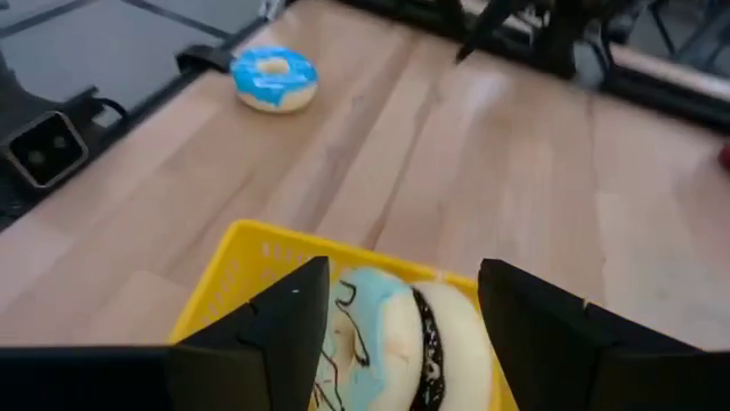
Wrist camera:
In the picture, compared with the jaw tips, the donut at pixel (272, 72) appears higher.
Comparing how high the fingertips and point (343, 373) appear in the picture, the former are higher.
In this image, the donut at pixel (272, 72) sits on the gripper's left.
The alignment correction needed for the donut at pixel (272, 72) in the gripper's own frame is 10.2cm left and 5.4cm up.
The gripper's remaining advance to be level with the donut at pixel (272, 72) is 28.1cm.
